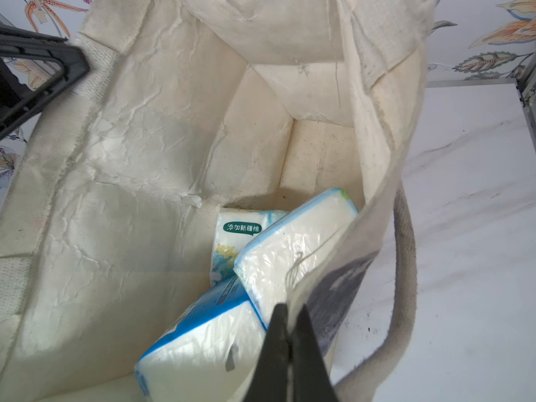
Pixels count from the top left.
Query: In the camera's view, would moving the gripper a little to the left bring it sideways nearer to the blue-and-white tissue pack at (195, 366)?
Result: yes
Query: In the camera's view, would moving the gripper a little to the left bring it sideways nearer to the blue-and-white tissue pack at (195, 366)?
Result: yes
